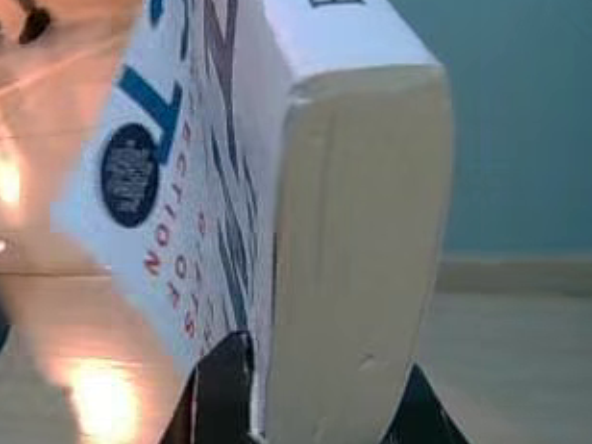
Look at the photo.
Could you estimate how far the spot at pixel (93, 181) is from the camera? -> The spot at pixel (93, 181) sits about 19.7 cm away.
Estimate how far from the lens the spot at pixel (387, 56) is. -> Roughly 6.4 cm from the viewpoint.
Could you work out the distance between the spot at pixel (258, 350) and the spot at pixel (387, 56)? -> Straight line: 3.0 cm.
What's the distance to the spot at pixel (258, 350) from the camera position? -> 7.5 cm from the camera.
camera to the spot at pixel (368, 160) distance pls -> Depth: 6.4 cm.
How distant is the spot at pixel (368, 160) from the spot at pixel (364, 85)? -> Roughly 0.6 cm in a straight line.
